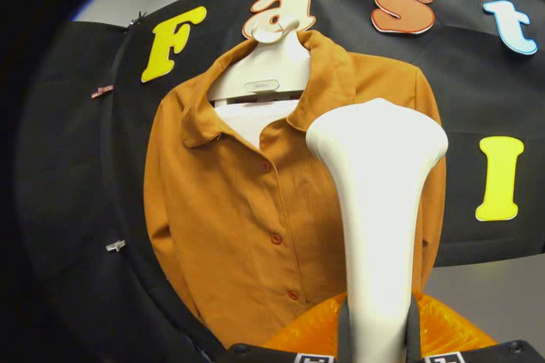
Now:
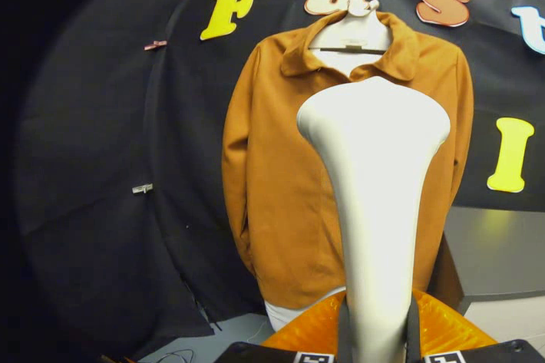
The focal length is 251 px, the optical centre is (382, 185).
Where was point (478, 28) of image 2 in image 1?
[447, 32]
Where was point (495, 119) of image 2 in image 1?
[478, 140]
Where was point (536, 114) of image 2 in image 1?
[523, 127]
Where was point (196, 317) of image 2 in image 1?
[198, 358]
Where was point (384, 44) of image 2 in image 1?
[304, 82]
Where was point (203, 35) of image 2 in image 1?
[143, 77]
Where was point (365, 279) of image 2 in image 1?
moved
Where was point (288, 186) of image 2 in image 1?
[224, 282]
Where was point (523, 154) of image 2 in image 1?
[514, 176]
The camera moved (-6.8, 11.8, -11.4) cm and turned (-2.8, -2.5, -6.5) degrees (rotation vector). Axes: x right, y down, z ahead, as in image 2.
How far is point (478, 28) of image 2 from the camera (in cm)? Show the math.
Match in image 1: (447, 32)
Lens distortion: too large to triangulate
Depth by eye ≈ 71.5 cm
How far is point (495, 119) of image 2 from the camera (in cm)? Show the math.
Match in image 1: (478, 140)
Lens distortion: too large to triangulate
Depth by eye ≈ 83.2 cm
